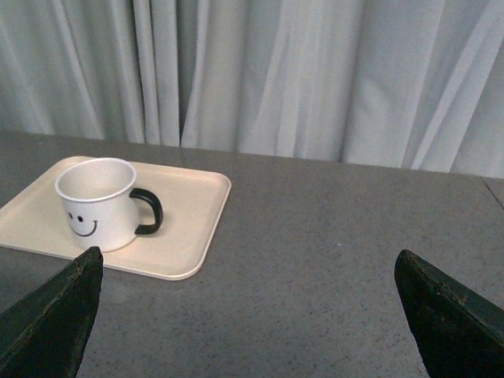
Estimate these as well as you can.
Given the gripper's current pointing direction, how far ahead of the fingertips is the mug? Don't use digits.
twenty-five centimetres
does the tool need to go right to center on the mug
no
